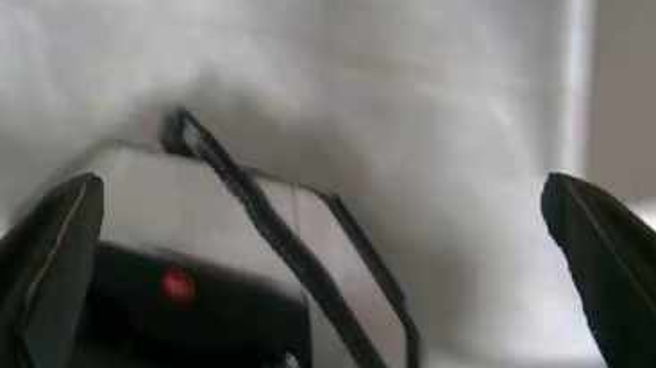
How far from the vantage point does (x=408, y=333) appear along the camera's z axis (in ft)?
1.714

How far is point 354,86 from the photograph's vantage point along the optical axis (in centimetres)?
75.6

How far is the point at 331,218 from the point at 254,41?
1.138ft

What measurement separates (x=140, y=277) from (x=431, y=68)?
43.5 centimetres

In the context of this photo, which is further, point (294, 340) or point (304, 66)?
point (304, 66)

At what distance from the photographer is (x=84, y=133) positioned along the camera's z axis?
85.3cm

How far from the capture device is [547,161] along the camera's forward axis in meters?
0.718

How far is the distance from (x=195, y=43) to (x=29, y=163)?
33.6 cm

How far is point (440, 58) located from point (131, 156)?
0.401m

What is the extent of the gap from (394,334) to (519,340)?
282 millimetres

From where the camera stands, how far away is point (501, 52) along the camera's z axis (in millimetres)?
733

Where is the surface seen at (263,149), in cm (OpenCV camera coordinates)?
(-8.8, -4.6, 78.5)

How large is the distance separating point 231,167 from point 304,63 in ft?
0.884

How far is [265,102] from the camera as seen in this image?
30.71 inches

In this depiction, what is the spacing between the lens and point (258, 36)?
0.780 metres

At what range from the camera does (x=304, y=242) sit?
0.527 meters

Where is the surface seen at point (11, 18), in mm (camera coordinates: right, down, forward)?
(-499, -261, 889)

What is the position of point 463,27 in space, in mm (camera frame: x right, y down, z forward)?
(165, -192, 739)

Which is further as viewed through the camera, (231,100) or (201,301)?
(231,100)

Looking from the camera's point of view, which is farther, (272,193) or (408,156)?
(408,156)

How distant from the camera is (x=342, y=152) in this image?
763 millimetres
